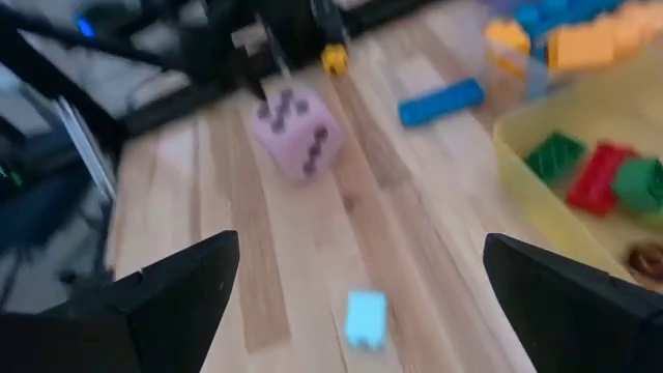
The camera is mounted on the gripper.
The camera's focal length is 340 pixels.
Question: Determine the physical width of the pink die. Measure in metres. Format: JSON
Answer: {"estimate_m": 0.075}

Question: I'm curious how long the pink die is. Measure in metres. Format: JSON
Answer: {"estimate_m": 0.106}

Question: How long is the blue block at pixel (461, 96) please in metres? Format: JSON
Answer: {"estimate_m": 0.098}

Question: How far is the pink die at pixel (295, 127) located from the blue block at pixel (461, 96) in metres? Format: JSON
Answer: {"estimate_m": 0.198}

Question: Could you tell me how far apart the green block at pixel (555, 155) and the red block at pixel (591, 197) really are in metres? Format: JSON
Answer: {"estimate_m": 0.048}

